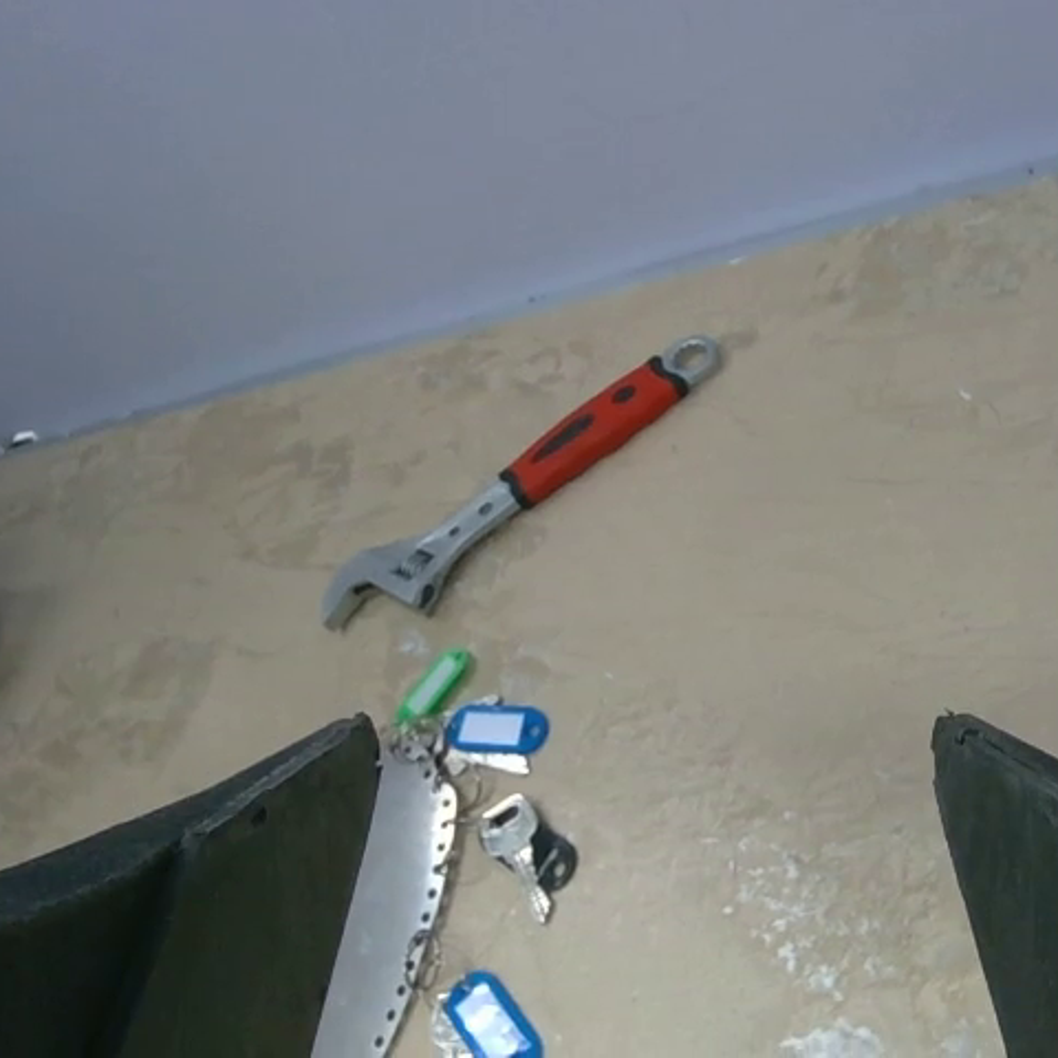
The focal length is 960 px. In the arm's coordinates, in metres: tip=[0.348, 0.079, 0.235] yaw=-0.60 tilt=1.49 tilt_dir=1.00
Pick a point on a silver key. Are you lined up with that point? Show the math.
Silver key: pixel (510, 821)
Spot straight below the gripper: (939, 1012)
Error right in the picture: about -0.161 m
Error up in the picture: about 0.086 m
Picture right, in the arm's axes = (cos(yaw), sin(yaw)) = (cos(-0.60), sin(-0.60)) = (0.825, -0.565)
Picture up, in the arm's axes = (-sin(yaw), cos(yaw)) = (0.565, 0.825)
Move = error right * picture right + error up * picture up = -0.161 * (0.825, -0.565) + 0.086 * (0.565, 0.825) = (-0.084, 0.162) m
Target = tip + move = (0.348, 0.079) + (-0.084, 0.162) = (0.264, 0.241) m
Length of the move = sqrt((-0.084)^2 + 0.162^2) = 0.182 m
Lined up (within 0.02 m)? 0.182 >= 0.02, so no
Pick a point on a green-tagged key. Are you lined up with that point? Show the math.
Green-tagged key: pixel (426, 695)
Spot straight below the gripper: (939, 1012)
Error right in the picture: about -0.215 m
Error up in the picture: about 0.158 m
Picture right, in the arm's axes = (cos(yaw), sin(yaw)) = (cos(-0.60), sin(-0.60)) = (0.825, -0.565)
Picture up, in the arm's axes = (-sin(yaw), cos(yaw)) = (0.565, 0.825)
Move = error right * picture right + error up * picture up = -0.215 * (0.825, -0.565) + 0.158 * (0.565, 0.825) = (-0.088, 0.252) m
Target = tip + move = (0.348, 0.079) + (-0.088, 0.252) = (0.260, 0.331) m
Length of the move = sqrt((-0.088)^2 + 0.252^2) = 0.267 m
Lined up (within 0.02 m)? 0.267 >= 0.02, so no
